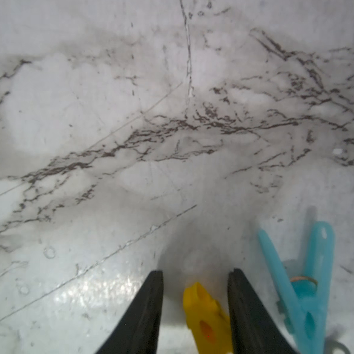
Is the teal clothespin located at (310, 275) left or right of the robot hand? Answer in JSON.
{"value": "right"}
